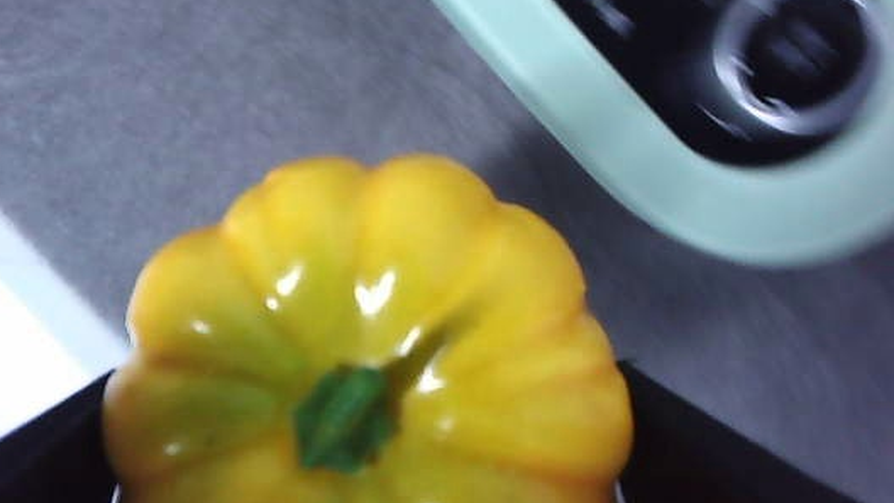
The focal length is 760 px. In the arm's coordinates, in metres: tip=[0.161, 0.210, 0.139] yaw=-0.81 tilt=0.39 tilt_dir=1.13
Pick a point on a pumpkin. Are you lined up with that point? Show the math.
Pumpkin: pixel (371, 381)
Spot straight below the gripper: (371, 392)
Gap right in the picture ≈ 0.004 m
Gap up in the picture ≈ 0.010 m
Picture right, in the arm's axes = (cos(yaw), sin(yaw)) = (cos(-0.81), sin(-0.81)) = (0.689, -0.724)
Picture up, in the arm's axes = (-sin(yaw), cos(yaw)) = (0.724, 0.689)
Move = gap right × picture right + gap up × picture up = 0.004 × (0.689, -0.724) + 0.010 × (0.724, 0.689) = (0.010, 0.004) m
New position = tip + move = (0.161, 0.210) + (0.010, 0.004) = (0.171, 0.214) m
Length of the move = √(0.010² + 0.004²) = 0.011 m
Lined up (within 0.02 m)? 0.011 < 0.02, so yes
